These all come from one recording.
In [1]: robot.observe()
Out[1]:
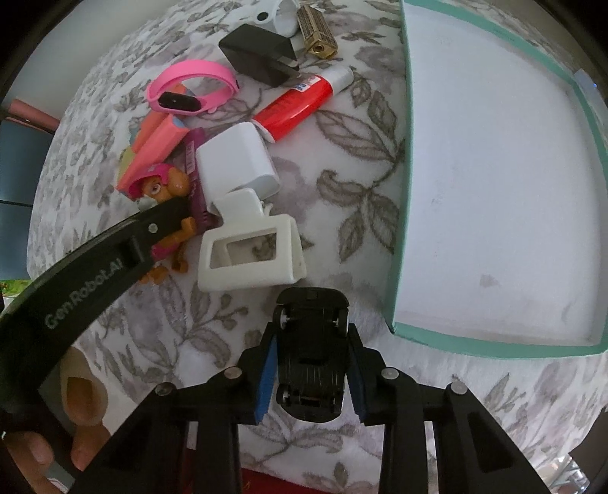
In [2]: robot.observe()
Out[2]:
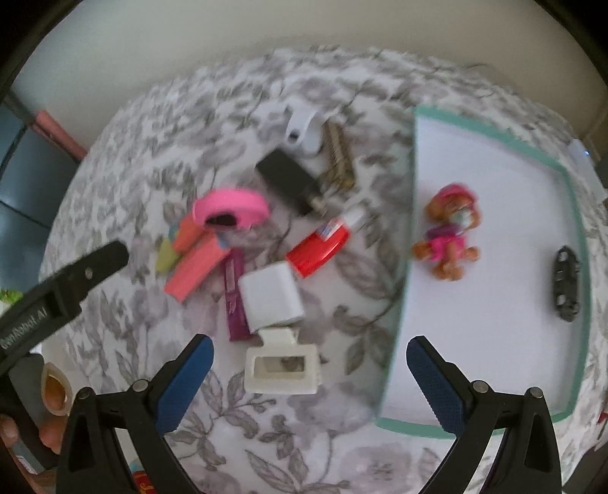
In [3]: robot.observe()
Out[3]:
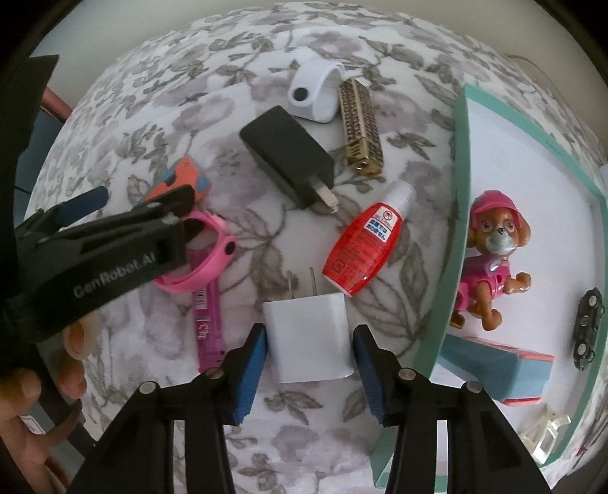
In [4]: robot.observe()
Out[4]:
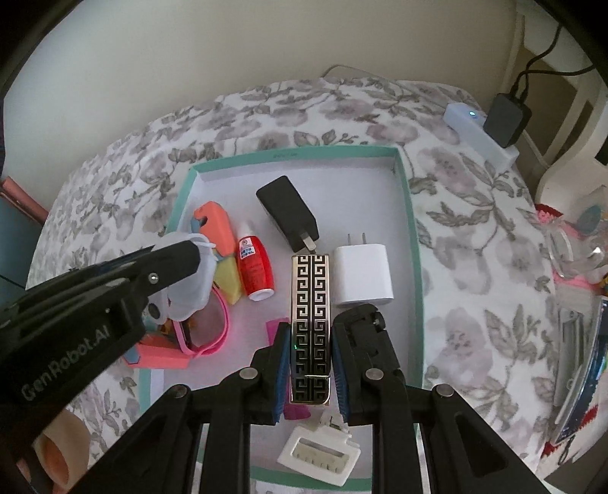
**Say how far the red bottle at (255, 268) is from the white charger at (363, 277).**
8.5 cm

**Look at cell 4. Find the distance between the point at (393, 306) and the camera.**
17.5 cm

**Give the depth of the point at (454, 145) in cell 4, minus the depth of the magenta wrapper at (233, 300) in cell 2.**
4.4 cm

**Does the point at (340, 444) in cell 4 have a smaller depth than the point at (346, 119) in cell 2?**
yes

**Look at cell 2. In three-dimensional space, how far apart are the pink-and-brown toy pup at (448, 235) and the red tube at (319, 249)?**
9.8 cm

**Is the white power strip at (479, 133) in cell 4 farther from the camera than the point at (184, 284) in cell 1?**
yes

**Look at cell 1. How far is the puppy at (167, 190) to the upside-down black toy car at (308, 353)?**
12.6 cm

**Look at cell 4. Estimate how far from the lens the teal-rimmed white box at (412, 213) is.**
17.0 cm

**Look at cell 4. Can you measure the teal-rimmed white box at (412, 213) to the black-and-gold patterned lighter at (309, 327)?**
12.4 cm

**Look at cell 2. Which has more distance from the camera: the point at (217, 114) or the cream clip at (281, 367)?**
the point at (217, 114)

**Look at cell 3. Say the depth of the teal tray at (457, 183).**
12.2 cm

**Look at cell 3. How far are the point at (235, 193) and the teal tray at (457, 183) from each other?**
15.0 cm

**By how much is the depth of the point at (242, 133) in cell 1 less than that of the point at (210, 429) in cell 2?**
5.4 cm

